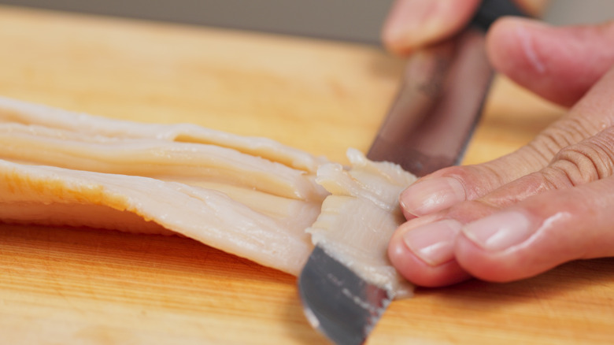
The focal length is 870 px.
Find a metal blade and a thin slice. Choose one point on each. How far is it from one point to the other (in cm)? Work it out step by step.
Metal blade: at (436, 105), depth ≈ 26.2 cm
Thin slice: at (362, 217), depth ≈ 19.3 cm
Difference in the image plane ≈ 4.0 cm
Depth difference = 26.2 - 19.3 = 6.9 cm
Distance = √(difference in the image plane² + depth difference²) = √(4.0² + 6.9²) = 8.0 cm
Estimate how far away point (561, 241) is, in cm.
17.4
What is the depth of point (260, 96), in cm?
28.6
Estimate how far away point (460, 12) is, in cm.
29.8
